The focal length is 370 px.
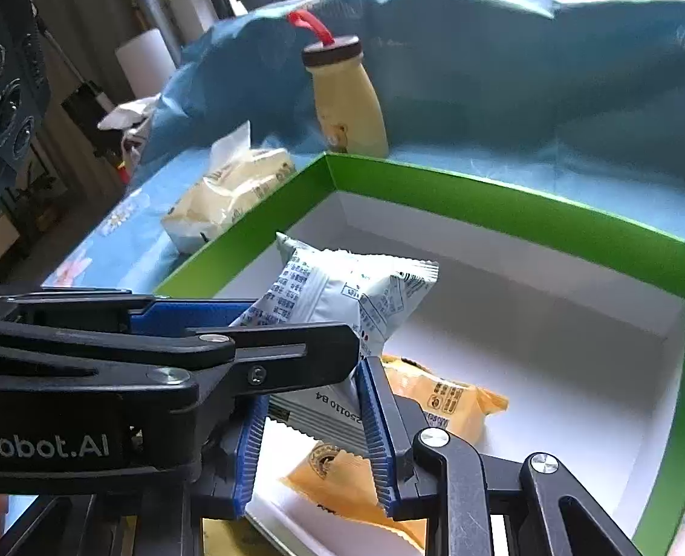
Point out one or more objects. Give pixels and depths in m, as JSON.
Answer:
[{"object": "orange packet", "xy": [443, 396], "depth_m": 0.160}]

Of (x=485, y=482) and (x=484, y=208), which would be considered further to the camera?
(x=484, y=208)

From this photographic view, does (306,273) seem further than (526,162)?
No

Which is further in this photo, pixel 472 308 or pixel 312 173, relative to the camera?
pixel 312 173

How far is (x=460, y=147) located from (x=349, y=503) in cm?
35.0

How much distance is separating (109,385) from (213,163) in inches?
12.69

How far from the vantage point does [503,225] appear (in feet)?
0.69

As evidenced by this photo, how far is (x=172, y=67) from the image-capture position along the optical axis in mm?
970

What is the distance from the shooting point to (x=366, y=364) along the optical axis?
0.377ft

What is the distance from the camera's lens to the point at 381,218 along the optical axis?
28.1 cm

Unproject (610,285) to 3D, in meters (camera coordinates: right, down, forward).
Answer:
(0.156, 0.005, 0.176)

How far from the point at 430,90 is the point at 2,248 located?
2.27m

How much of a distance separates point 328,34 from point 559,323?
1.070 ft

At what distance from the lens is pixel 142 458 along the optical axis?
4.6 cm

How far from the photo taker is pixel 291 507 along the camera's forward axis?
0.16 meters

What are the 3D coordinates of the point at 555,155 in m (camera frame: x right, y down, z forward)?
(0.210, -0.118, 0.308)

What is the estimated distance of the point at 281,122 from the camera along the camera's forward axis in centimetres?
50.0

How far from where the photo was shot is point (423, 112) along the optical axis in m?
0.40
